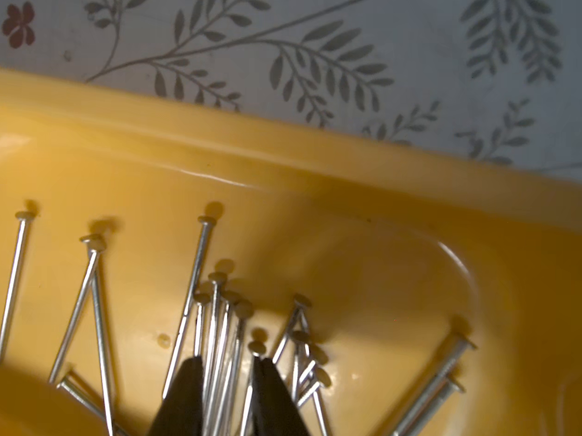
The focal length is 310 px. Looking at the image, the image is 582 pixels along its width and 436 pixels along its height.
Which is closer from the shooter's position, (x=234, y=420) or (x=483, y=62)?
(x=483, y=62)

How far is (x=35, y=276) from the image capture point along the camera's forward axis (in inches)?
4.64

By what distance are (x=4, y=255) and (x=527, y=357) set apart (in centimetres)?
19.7

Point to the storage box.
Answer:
(136, 116)

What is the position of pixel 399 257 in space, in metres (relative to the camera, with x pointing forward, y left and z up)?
(0.111, -0.034, -0.012)

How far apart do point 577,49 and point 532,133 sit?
23 millimetres

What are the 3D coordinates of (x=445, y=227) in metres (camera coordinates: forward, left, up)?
(0.108, -0.046, -0.002)

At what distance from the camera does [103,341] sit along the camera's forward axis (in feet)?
0.393

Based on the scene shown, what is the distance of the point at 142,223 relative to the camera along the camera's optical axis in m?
0.112

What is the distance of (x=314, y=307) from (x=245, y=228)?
36mm

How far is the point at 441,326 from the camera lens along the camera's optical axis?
0.378ft

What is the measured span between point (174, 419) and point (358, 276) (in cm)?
6.9

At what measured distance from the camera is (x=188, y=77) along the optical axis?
0.106 m

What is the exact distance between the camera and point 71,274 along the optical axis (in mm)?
117

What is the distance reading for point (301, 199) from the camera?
0.108m

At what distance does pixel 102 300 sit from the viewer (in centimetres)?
11.9

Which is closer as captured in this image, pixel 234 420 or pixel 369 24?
pixel 369 24
